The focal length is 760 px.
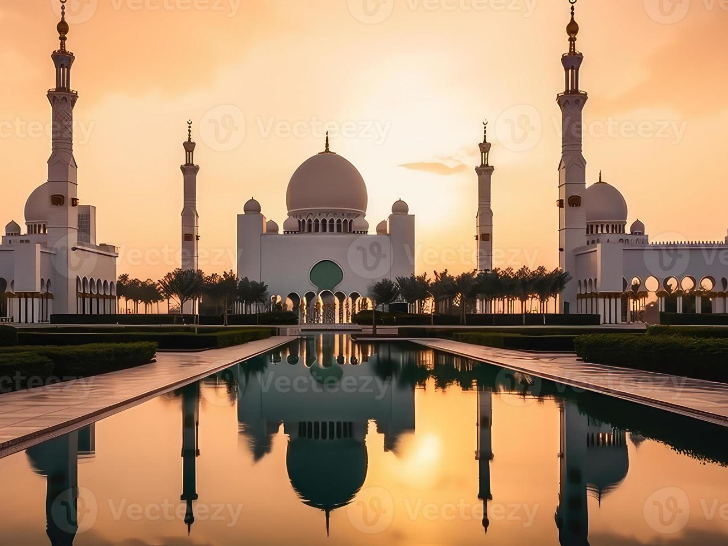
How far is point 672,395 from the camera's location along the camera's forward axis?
38.6ft

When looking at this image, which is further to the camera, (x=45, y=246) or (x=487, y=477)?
(x=45, y=246)

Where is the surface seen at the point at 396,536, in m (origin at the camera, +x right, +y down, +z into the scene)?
(0.22, 1.78, 5.13)

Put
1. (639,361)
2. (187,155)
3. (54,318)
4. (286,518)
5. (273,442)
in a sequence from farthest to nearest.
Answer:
(187,155) > (54,318) > (639,361) > (273,442) > (286,518)

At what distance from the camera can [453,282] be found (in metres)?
47.4

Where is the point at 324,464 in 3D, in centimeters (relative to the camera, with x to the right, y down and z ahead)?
(-38, 185, 728)

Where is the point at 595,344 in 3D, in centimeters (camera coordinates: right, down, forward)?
(555, 171, 1840)

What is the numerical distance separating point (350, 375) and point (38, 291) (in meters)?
37.3

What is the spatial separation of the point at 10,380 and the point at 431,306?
50116 mm

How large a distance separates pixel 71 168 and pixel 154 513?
46.5 m

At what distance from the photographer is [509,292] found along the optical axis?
156 feet

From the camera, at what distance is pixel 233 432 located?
900 centimetres

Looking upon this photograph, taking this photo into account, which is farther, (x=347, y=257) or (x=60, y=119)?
(x=347, y=257)

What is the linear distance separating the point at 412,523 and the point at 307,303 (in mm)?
56597

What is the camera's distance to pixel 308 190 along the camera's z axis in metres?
60.5

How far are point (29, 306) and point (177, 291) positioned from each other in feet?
44.8

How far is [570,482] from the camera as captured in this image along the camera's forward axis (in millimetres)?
6671

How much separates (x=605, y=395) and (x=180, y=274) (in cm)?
3369

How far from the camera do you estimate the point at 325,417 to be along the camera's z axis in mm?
10144

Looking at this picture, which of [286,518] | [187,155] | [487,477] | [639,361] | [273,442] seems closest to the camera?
[286,518]

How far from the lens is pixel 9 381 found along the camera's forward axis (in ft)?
39.4

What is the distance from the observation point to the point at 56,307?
50.2 meters

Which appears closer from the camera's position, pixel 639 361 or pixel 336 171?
pixel 639 361
